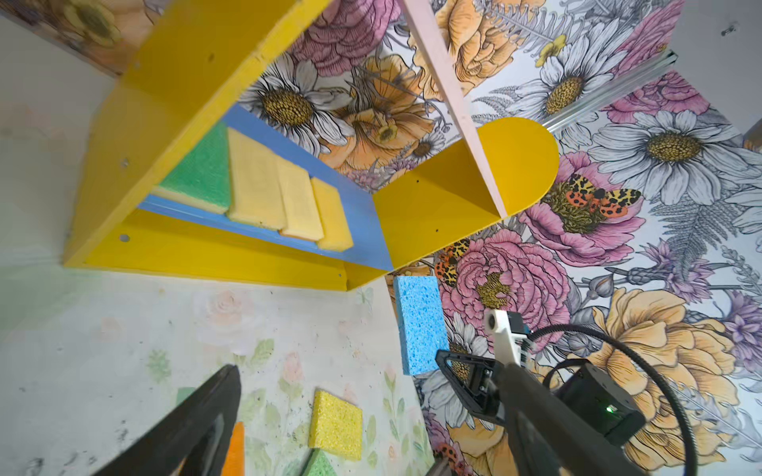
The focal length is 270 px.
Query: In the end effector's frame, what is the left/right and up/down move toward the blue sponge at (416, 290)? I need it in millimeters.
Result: Move the gripper 69 mm to the right and 158 mm down.
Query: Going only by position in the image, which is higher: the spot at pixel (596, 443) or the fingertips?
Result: The fingertips are higher in the image.
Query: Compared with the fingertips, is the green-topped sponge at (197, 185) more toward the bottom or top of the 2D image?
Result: The green-topped sponge at (197, 185) is closer to the top edge than the fingertips.
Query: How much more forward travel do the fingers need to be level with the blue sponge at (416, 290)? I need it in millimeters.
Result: Estimated 246 mm.
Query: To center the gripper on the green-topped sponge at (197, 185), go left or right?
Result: From what I can see, left.
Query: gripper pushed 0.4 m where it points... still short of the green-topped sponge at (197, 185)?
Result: no
